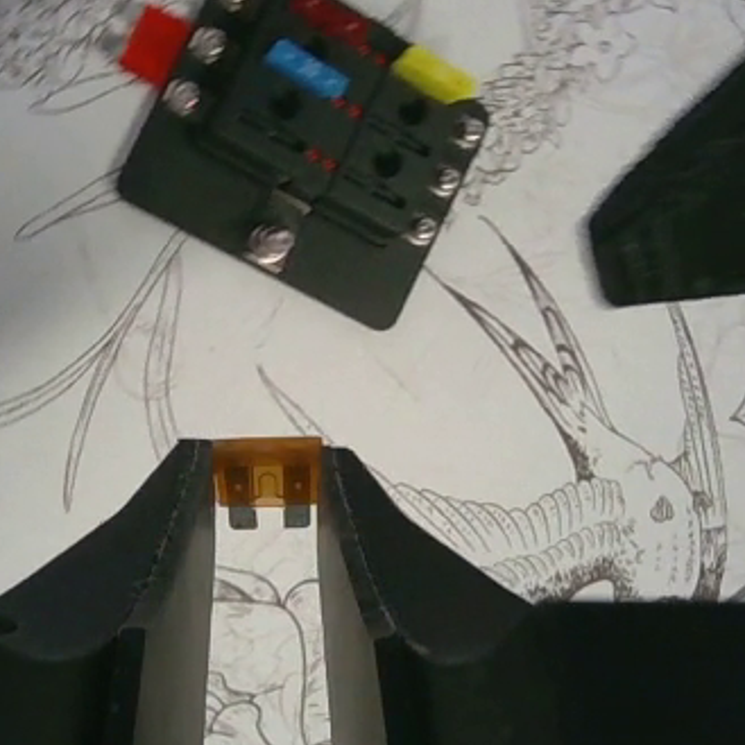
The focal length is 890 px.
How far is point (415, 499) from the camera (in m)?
0.262
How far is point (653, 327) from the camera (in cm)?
27.7
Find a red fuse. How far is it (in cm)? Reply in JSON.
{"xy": [157, 37], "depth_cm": 22.7}
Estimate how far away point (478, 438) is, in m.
0.265
